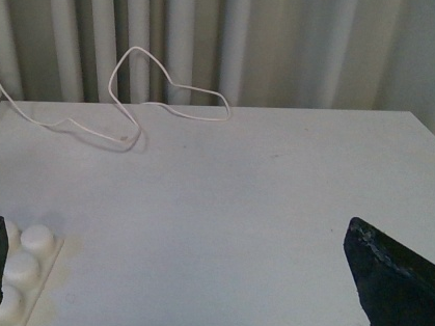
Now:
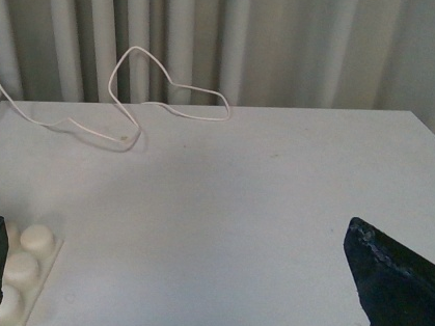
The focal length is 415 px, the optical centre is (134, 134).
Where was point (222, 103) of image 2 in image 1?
[222, 103]
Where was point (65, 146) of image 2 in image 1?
[66, 147]
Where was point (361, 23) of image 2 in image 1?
[361, 24]
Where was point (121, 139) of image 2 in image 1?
[122, 139]
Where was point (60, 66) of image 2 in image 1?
[60, 67]
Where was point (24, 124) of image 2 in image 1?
[24, 124]
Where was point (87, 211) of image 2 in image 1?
[88, 211]
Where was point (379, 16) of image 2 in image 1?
[379, 16]
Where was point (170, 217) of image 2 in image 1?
[170, 217]
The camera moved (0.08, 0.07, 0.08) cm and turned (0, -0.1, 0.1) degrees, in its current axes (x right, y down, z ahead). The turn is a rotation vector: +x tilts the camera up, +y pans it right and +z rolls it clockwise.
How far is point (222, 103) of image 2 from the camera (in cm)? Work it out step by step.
Same point in image 1: (222, 103)
Lens distortion: small
With the camera's turn undone = (222, 103) rotated by (0, 0.1, -0.1) degrees = (223, 103)
Parallax in x = 223 - 222 = 1 px, too small to triangulate
Estimated depth ≈ 61.6 cm
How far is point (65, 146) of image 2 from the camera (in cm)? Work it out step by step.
Same point in image 1: (66, 147)
Lens distortion: small
With the camera's turn undone = (66, 147) rotated by (0, 0.1, -0.1) degrees = (67, 147)
Parallax in x = 67 - 65 = 2 px, too small to triangulate
Estimated depth ≈ 50.2 cm
